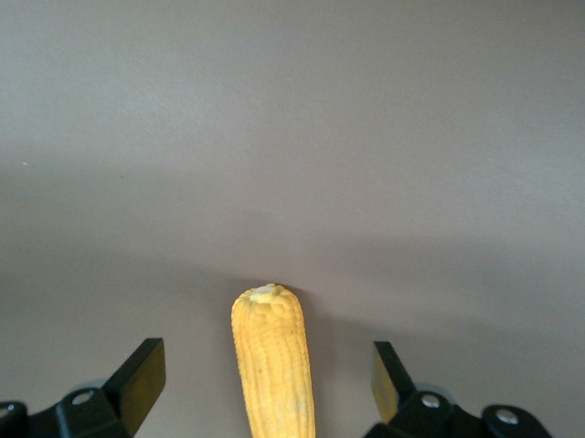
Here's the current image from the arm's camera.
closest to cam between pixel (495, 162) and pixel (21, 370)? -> pixel (495, 162)
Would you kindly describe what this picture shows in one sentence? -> A yellow ear of corn lies on a plain grey surface, with the two black jaws of a gripper on either side of it.
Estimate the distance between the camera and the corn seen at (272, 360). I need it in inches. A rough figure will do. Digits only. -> 9
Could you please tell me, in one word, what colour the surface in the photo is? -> Grey
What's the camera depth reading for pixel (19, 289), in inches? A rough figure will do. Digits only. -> 12
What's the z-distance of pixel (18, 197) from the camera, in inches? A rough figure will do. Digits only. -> 11
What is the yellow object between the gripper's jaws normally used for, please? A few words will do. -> Eating as food
